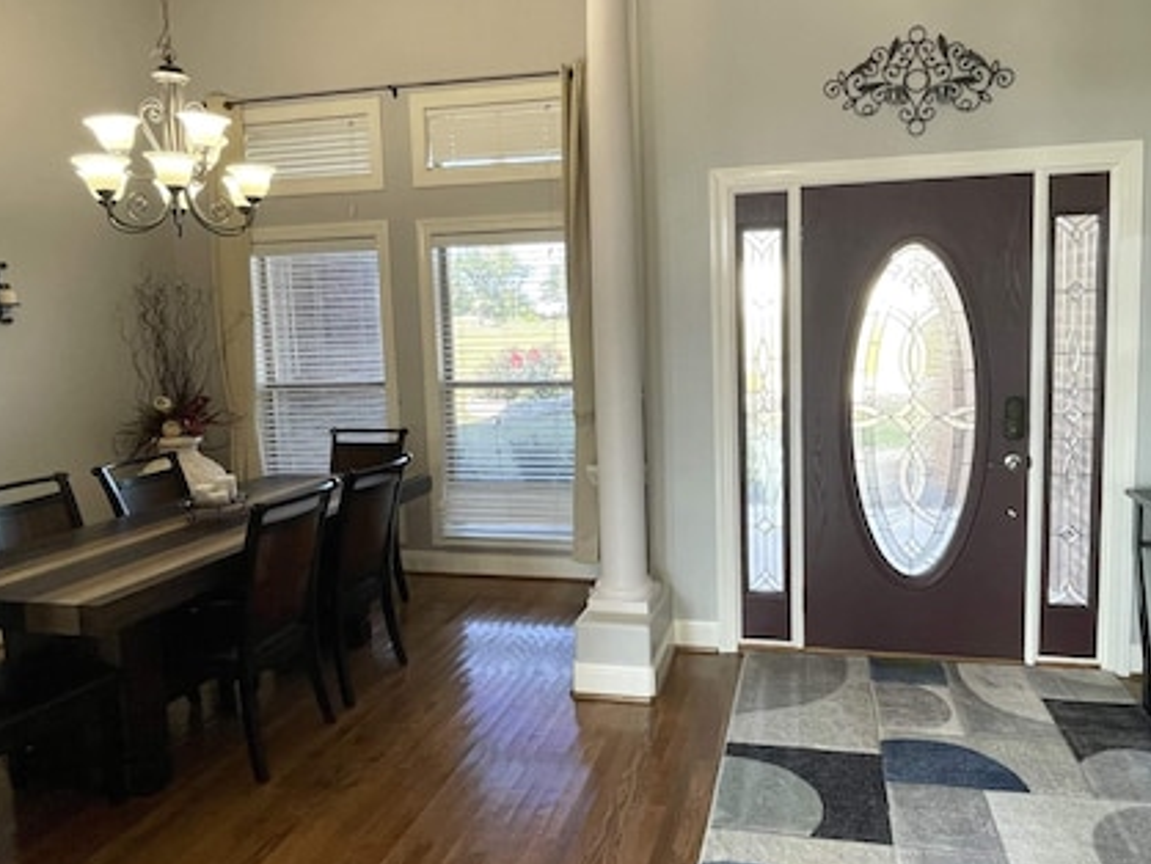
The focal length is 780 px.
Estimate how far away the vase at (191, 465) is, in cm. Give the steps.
Endpoints: (171, 436), (222, 495)
Physical size ≈ 33.6 cm
Size in pixels = √((222 - 171)² + (495 - 436)²) = 78 px
Distance = focal length · physical size / size in pixels = 780 · 33.6 / 78 = 336.0 cm
